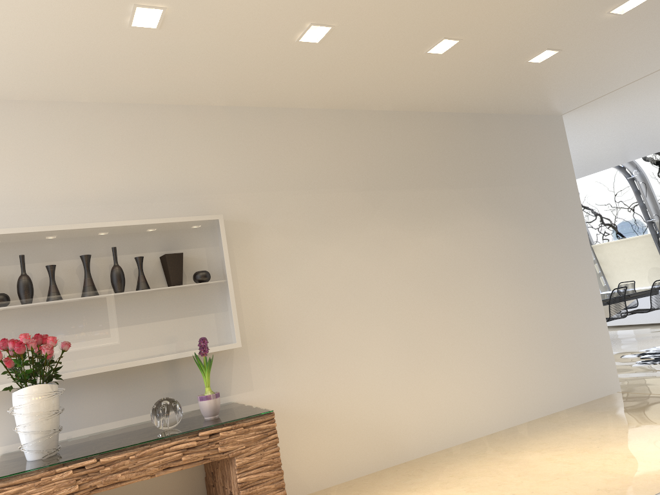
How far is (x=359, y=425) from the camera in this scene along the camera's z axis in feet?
14.3

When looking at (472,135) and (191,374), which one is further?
(472,135)

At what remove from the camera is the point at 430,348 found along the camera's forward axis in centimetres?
478

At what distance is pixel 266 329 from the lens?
4152 millimetres

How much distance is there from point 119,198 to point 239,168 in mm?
894

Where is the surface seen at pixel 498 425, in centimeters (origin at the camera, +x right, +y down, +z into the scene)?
(146, 155, 496)

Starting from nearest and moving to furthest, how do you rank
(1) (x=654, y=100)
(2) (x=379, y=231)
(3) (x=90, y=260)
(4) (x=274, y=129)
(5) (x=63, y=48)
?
(5) (x=63, y=48) < (3) (x=90, y=260) < (4) (x=274, y=129) < (2) (x=379, y=231) < (1) (x=654, y=100)

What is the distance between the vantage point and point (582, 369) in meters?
5.55

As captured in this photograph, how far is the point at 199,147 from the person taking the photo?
4.16 m

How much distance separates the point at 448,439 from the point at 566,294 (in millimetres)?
1977

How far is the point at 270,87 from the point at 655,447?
3633mm

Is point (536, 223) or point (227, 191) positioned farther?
point (536, 223)

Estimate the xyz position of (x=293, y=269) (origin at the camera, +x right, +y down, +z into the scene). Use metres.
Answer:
(-0.28, 0.17, 4.33)

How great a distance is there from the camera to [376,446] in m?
4.39

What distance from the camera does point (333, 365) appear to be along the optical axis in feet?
14.3

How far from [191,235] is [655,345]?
24.5ft

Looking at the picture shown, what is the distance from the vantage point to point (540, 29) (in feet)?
12.7

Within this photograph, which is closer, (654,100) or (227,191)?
(227,191)

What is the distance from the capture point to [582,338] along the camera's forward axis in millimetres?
5628

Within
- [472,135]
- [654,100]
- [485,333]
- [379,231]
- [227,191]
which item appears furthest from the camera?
[654,100]

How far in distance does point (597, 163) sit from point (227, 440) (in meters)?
8.14

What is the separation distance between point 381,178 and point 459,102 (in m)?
1.05

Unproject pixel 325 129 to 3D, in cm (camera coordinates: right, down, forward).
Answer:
(-4, -96, 467)
